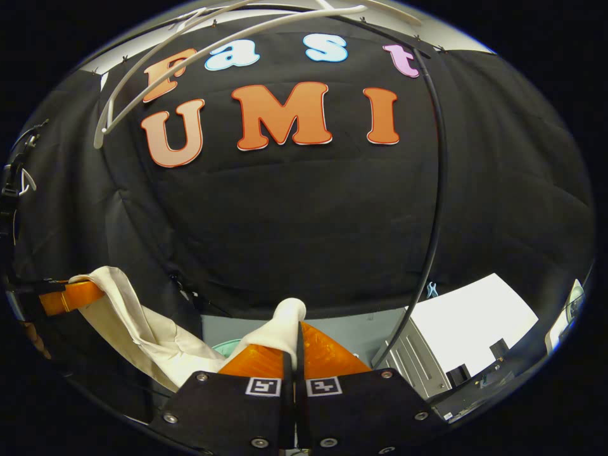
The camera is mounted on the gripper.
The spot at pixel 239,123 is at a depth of 66.4 cm.
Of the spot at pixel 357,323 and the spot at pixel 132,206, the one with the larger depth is the spot at pixel 357,323.
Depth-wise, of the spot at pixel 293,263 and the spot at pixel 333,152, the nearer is the spot at pixel 333,152.
